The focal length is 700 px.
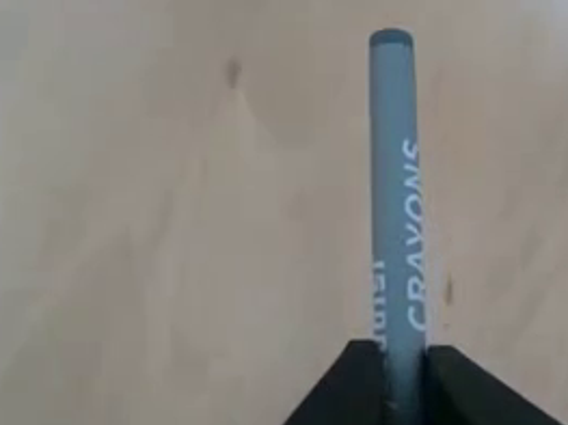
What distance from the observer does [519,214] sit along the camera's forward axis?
0.151m

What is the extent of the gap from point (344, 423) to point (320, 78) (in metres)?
0.105

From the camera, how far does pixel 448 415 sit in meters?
0.086

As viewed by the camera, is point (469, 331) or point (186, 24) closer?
point (469, 331)

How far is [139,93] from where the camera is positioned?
163mm

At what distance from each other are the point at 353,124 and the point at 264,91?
0.071ft

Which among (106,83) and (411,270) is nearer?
(411,270)

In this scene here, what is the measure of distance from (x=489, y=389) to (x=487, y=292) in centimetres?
6.1

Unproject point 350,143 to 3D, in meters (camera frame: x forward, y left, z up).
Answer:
(0.158, -0.015, 0.015)

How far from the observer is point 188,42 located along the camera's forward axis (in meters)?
0.170

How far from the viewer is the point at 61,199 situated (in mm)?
152

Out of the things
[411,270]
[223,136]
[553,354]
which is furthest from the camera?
[223,136]

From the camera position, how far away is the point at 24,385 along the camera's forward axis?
13.5 centimetres

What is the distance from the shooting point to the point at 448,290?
143 millimetres

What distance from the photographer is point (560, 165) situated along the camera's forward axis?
0.156 meters

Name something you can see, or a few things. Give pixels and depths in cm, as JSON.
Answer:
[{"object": "grey crayon", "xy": [391, 180], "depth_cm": 10.6}]

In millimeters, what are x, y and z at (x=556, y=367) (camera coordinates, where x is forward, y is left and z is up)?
(136, -55, -31)
